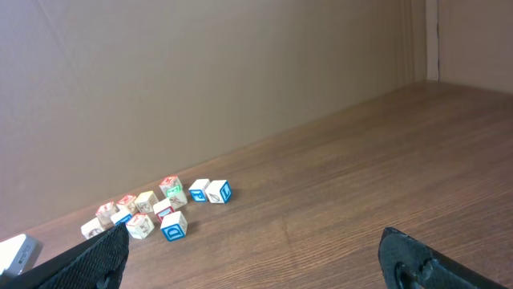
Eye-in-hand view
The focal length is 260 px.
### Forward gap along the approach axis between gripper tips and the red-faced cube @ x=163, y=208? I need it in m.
Still 0.290 meters.

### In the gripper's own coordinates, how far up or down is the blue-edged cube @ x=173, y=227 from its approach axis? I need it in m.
You'd move 0.213 meters down.

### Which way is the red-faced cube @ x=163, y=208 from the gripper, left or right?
Looks like left.

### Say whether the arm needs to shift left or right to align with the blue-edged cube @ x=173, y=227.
For the blue-edged cube @ x=173, y=227, it's left.

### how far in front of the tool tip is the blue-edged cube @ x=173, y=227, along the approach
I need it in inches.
About 9.4 inches, forward only.

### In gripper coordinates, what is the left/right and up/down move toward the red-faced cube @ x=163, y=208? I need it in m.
It's 0.160 meters left and 0.217 meters down.

